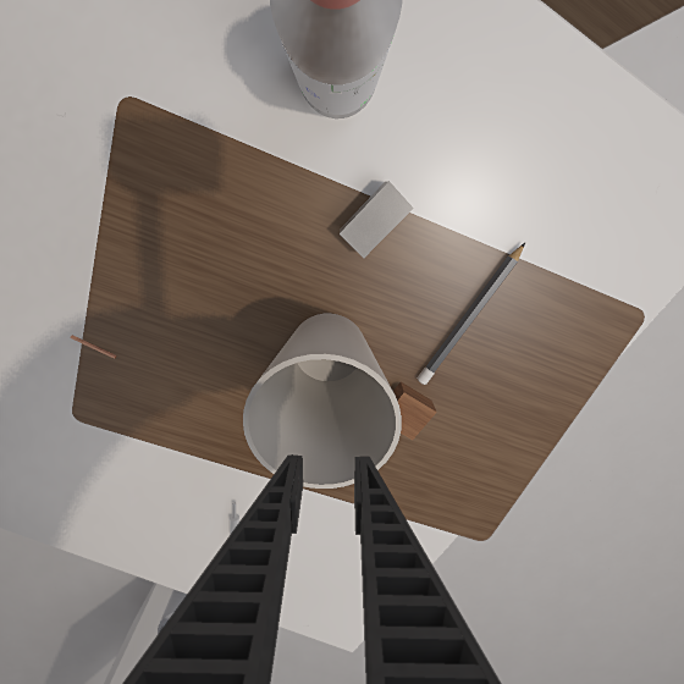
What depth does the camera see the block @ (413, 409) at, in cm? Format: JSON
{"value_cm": 31.2}
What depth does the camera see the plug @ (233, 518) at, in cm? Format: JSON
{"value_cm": 37.1}
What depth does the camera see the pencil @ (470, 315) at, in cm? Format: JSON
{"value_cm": 29.3}
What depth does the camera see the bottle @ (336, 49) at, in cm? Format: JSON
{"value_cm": 14.2}
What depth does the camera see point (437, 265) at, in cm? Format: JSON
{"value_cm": 28.8}
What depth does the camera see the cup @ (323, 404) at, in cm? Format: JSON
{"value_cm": 29.1}
